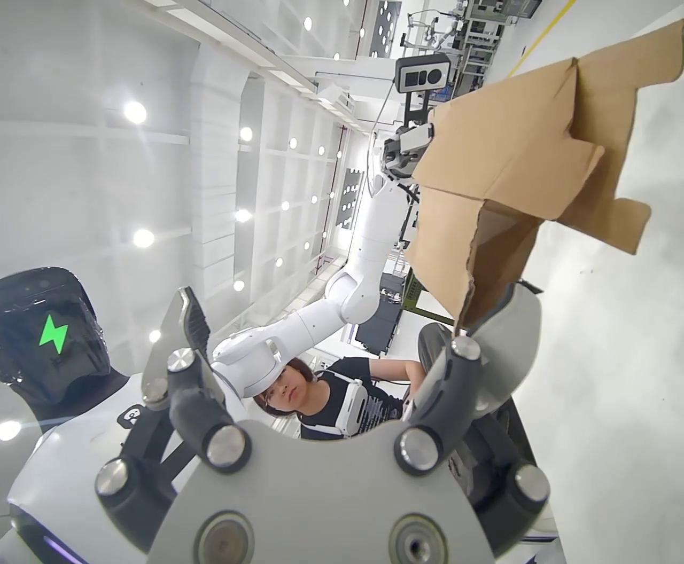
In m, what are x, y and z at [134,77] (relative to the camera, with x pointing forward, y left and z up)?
(2.875, 2.354, 2.392)

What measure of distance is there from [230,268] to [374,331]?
2.752 metres

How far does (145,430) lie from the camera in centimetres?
7.1

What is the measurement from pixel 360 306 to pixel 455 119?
0.391m

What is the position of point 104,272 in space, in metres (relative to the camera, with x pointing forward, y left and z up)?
(3.222, 2.933, 0.029)

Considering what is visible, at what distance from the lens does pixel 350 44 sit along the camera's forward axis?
508.0 cm

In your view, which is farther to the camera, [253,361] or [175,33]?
[175,33]

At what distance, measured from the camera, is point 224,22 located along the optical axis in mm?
2899

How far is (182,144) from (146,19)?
57.39 inches

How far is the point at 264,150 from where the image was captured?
176.67 inches

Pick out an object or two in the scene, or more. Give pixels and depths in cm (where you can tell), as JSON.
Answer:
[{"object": "carton", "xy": [507, 159]}, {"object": "person", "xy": [321, 396], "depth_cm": 81.9}]

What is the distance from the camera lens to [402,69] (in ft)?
1.006

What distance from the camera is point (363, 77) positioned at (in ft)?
13.430

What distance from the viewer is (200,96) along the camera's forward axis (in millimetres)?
3347

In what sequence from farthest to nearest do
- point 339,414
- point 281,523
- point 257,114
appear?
point 257,114, point 339,414, point 281,523

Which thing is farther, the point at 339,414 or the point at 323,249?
the point at 323,249

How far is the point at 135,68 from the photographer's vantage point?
284.9 cm

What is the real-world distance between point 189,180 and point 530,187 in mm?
4482
